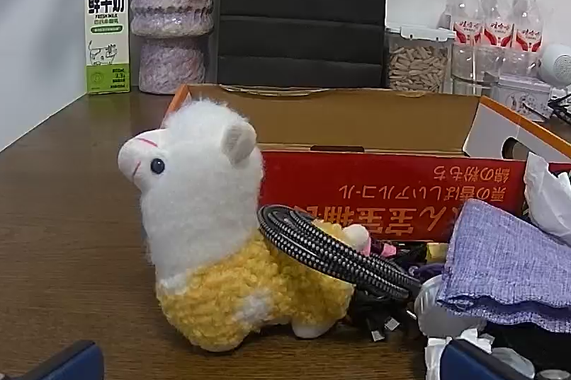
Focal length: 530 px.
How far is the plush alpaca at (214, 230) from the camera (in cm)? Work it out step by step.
Actual size ≈ 10.9 cm
Edge pixels: (152, 131), (272, 323)
Size in pixels = √((272 − 152)² + (323 − 131)²) = 226 px
Distance from the camera = focal length × actual size ÷ size in pixels = 530 × 10.9 ÷ 226 = 25.6 cm
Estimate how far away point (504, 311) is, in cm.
22.0
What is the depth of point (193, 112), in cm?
22.9
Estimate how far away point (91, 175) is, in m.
0.485
